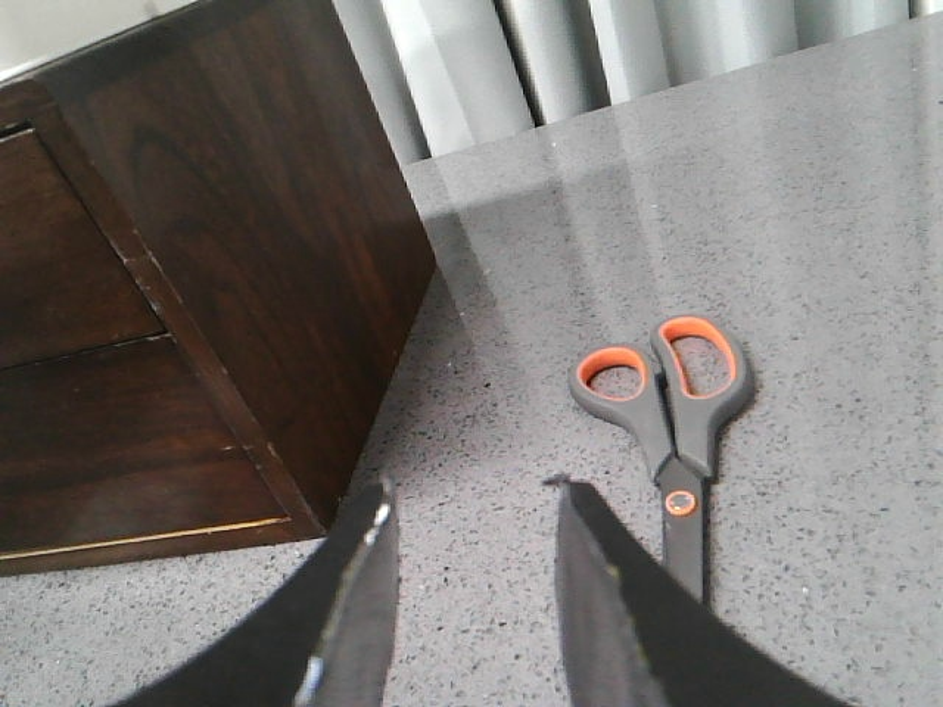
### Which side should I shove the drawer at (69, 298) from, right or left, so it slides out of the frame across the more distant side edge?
Left

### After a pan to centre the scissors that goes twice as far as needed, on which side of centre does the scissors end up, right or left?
Left

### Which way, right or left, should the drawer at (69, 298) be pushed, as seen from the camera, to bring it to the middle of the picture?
Right

